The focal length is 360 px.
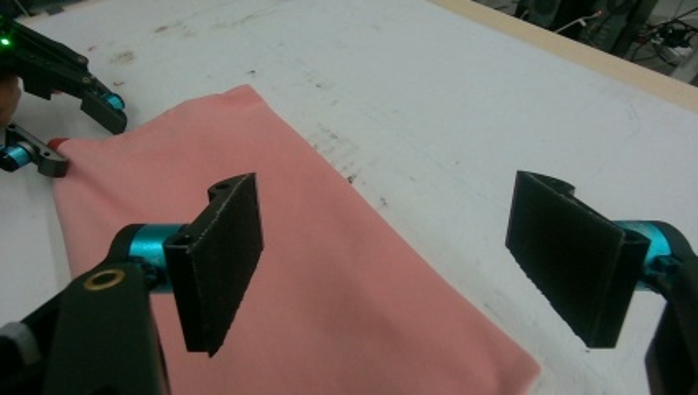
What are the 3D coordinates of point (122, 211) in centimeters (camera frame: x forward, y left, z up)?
(25.5, 16.2, -1.0)

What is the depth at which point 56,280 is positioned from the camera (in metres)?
0.22

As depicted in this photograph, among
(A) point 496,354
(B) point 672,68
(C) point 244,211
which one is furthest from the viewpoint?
(B) point 672,68

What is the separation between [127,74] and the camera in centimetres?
37.2

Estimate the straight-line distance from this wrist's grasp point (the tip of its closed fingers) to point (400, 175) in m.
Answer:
0.16

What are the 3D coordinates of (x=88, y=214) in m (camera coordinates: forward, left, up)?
(0.254, 0.187, -0.013)

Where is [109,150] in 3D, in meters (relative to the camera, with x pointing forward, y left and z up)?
(0.290, 0.195, 0.038)

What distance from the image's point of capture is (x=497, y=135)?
288mm

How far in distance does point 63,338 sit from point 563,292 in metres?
0.10

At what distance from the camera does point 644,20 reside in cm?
144.0

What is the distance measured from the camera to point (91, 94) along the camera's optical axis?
29.0cm

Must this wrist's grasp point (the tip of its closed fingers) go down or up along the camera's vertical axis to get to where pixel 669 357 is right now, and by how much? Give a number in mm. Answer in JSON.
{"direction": "down", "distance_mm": 21}

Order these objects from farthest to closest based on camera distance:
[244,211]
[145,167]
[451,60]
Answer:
[451,60]
[145,167]
[244,211]

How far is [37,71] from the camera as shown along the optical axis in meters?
0.27

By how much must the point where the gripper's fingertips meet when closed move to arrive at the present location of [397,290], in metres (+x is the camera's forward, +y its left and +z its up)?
(0.096, -0.020, -0.048)

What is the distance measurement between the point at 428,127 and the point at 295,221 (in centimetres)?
13.9

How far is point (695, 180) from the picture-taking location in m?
0.25

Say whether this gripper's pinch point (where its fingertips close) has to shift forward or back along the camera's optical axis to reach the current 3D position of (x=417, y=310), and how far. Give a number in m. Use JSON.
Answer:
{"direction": "forward", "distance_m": 0.089}

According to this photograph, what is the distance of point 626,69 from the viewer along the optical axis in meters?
0.36

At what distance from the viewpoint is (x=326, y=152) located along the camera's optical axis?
285mm

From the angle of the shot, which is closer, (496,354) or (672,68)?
(496,354)

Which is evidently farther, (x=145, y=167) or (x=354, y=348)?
(x=145, y=167)

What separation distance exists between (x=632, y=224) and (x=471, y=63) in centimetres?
31.9

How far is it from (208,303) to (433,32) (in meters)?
0.41

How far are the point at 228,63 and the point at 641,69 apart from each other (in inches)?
16.78

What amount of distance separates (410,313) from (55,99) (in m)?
0.39

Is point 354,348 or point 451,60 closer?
point 354,348
